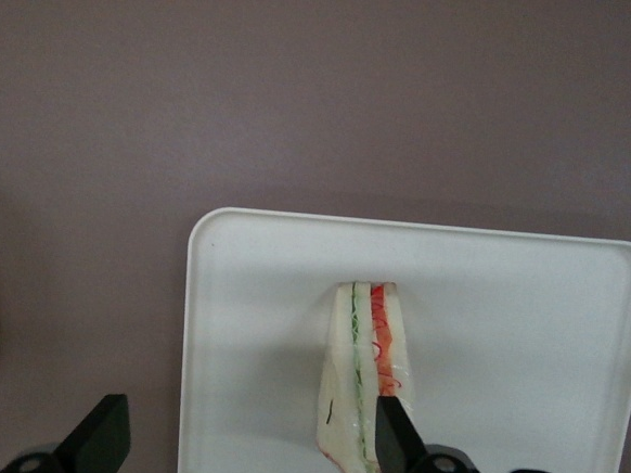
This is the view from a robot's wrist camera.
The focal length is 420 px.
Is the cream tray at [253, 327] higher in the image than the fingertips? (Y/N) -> Y.
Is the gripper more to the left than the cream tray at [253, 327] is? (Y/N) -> N
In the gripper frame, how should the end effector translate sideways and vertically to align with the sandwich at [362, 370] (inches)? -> To center the sandwich at [362, 370] on the tool axis, the gripper moves 2.5 in to the right and 1.5 in down.
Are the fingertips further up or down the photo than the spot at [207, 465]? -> The fingertips are further up in the photo.
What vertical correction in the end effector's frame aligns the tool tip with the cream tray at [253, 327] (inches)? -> The TCP, moving up or down in the gripper's frame to center on the cream tray at [253, 327], needs to go 1.1 in down.
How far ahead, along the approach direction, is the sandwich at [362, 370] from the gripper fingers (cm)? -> 11.8 cm ahead.
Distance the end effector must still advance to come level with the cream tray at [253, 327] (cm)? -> About 18.4 cm, forward only.
